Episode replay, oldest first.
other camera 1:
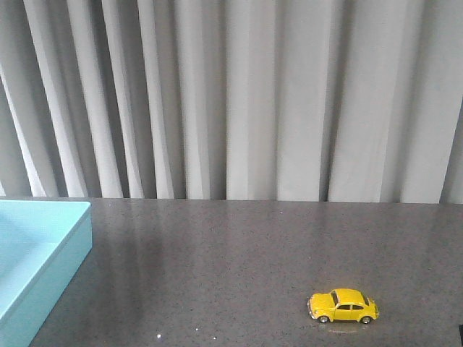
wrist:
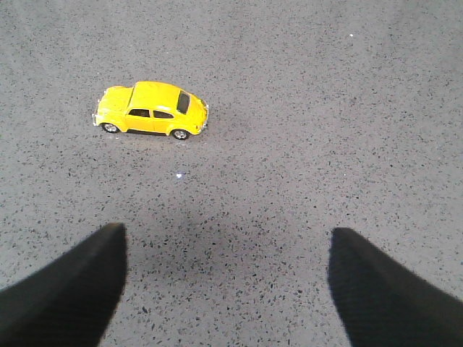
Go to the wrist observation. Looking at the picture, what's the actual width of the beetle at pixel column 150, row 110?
My estimate is 1.9 inches.
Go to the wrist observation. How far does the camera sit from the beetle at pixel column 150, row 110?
That's 12.8 inches.
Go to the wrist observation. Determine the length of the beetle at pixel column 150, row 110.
About 4.2 inches, I think.
